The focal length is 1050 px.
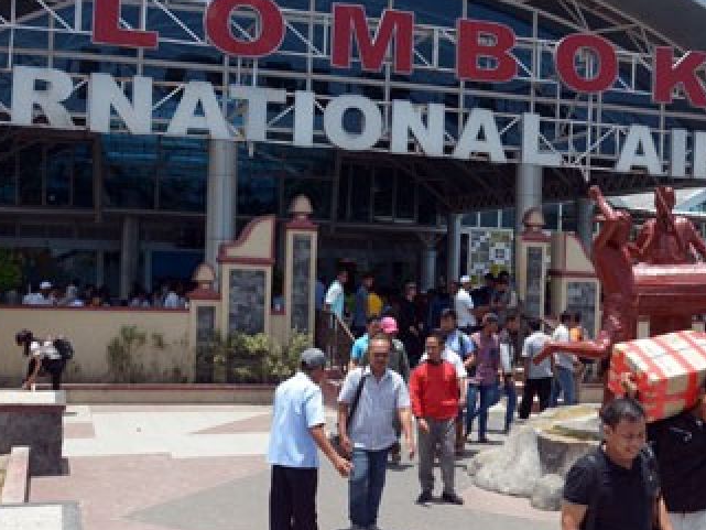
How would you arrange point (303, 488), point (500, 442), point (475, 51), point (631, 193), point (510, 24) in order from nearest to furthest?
point (303, 488) < point (500, 442) < point (475, 51) < point (510, 24) < point (631, 193)

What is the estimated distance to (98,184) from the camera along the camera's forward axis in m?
27.5

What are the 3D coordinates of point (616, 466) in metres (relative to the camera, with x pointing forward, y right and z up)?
(4.52, 1.16, -0.88)

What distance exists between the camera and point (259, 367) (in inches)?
689

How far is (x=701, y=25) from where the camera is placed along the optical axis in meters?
23.7

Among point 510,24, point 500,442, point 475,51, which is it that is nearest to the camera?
point 500,442

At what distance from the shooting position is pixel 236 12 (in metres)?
19.9

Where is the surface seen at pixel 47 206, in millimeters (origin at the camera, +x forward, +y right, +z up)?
(28033, -7924, 1503)

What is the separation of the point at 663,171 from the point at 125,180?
13629 millimetres

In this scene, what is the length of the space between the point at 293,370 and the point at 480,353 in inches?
224

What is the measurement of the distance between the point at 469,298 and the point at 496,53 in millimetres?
5296

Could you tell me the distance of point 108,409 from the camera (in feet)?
52.3

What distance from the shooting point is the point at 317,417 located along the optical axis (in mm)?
6917

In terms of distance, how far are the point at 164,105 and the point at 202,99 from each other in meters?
6.06

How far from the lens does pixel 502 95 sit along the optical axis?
851 inches

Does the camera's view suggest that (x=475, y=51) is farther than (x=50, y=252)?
No

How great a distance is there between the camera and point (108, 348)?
17.1m

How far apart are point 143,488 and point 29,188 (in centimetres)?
1995

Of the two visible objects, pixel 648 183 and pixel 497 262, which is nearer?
pixel 648 183

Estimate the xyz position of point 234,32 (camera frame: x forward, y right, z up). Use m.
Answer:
(20.11, -2.21, 4.35)

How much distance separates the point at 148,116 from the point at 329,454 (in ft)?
43.5

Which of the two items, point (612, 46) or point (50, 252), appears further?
point (50, 252)

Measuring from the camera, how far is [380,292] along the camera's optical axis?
27.2m
